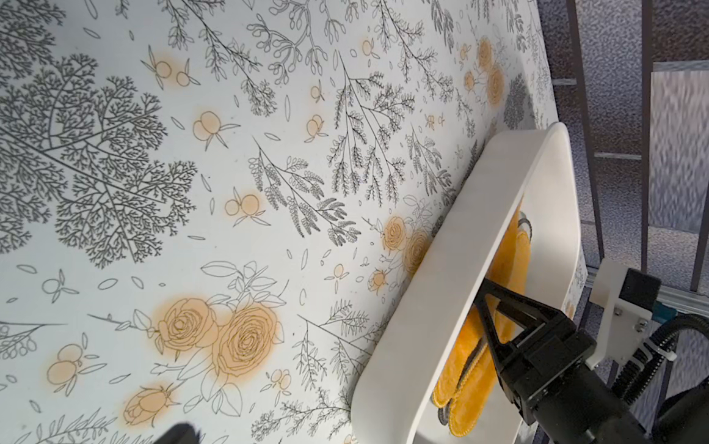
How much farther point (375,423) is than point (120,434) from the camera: 9.2 cm.
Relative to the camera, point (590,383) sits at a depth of 28.1 cm.
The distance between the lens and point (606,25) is 48.1 cm.
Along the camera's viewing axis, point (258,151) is 23.7 cm out.
